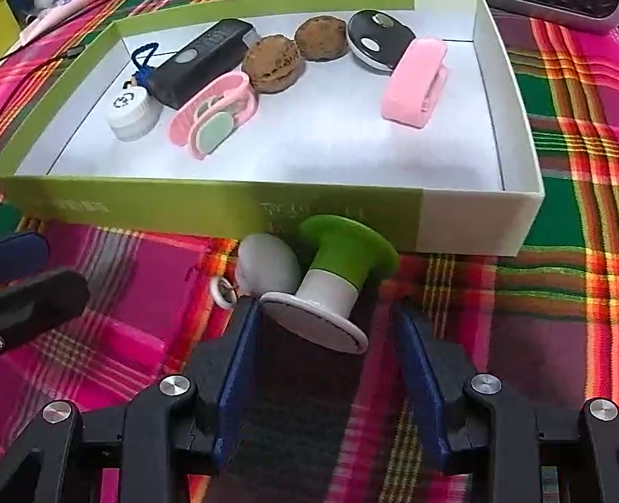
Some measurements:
Of the black-and-white key fob at (377, 37) and the green-and-white suction knob at (331, 284), the lower depth value goes to the green-and-white suction knob.
The black remote at (195, 64) appears at a camera distance of 19 cm.
Of the spot at (353, 117) and the green-edged cardboard tray at (513, 132), the camera is closer to the green-edged cardboard tray at (513, 132).
Relative to the camera, the spot at (80, 33) sits at a depth of 32 cm.
